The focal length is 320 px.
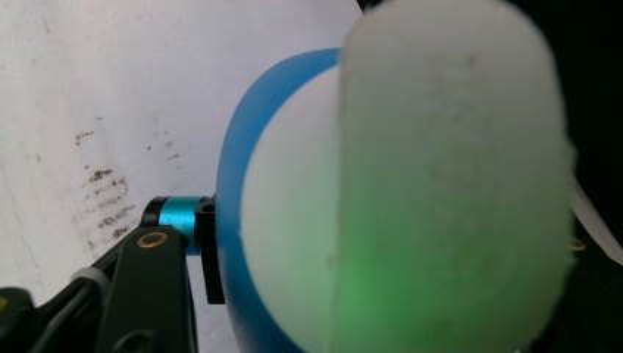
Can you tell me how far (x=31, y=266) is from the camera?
222mm

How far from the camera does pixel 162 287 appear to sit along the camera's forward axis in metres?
0.062

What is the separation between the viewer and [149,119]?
0.794 ft

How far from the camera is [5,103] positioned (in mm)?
239

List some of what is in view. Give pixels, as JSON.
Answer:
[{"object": "white cap", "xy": [443, 183]}]

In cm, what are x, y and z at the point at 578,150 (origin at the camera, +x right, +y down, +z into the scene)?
(24.1, -2.3, 28.6)

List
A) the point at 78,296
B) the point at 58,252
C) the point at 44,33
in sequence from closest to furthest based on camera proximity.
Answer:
the point at 78,296 → the point at 58,252 → the point at 44,33

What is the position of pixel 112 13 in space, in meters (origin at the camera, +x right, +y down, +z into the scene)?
(-0.160, -0.131, 0.254)

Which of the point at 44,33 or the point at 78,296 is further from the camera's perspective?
the point at 44,33

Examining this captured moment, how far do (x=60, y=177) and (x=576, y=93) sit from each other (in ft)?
1.378

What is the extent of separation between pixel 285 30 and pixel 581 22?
243 millimetres

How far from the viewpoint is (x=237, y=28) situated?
0.844 ft

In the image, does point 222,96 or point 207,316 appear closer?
point 207,316

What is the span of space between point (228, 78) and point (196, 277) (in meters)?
0.149

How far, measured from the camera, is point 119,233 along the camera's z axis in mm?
228

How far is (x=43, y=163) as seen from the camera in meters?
0.233

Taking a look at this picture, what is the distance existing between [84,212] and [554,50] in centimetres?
39.9

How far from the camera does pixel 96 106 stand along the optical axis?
242 mm
